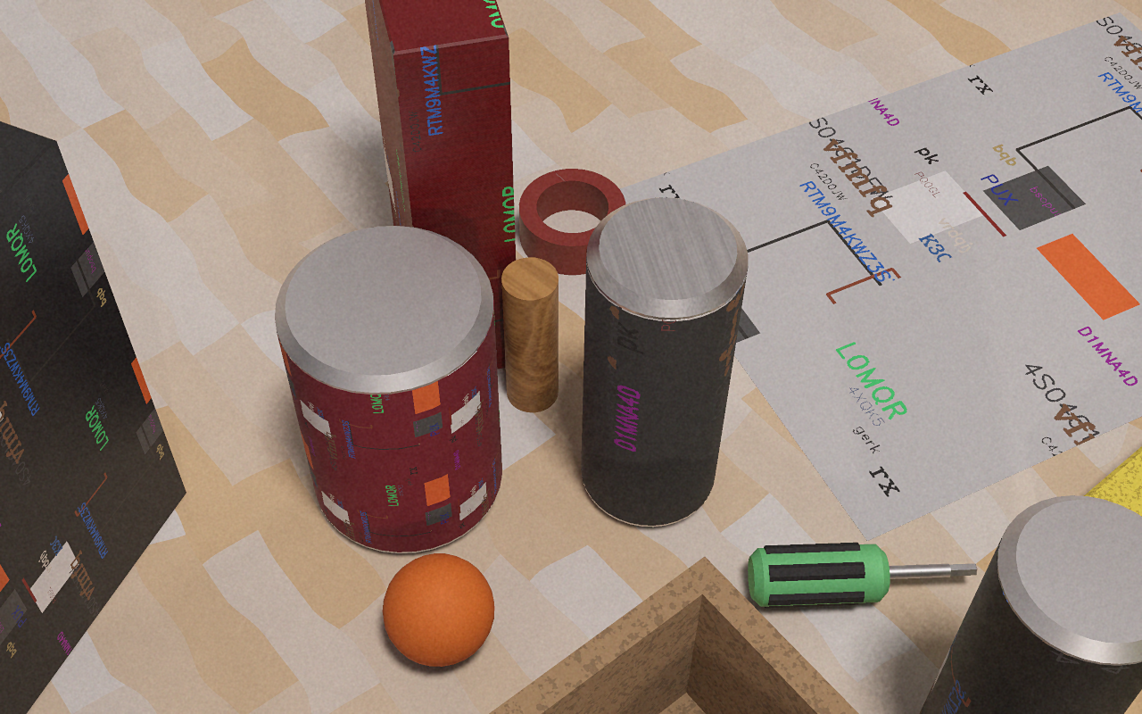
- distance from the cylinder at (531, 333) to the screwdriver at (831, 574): 144 mm
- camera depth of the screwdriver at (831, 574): 524 mm
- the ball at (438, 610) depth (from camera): 497 mm
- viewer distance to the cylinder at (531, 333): 554 mm
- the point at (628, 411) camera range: 502 mm
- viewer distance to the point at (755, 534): 560 mm
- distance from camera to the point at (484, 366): 493 mm
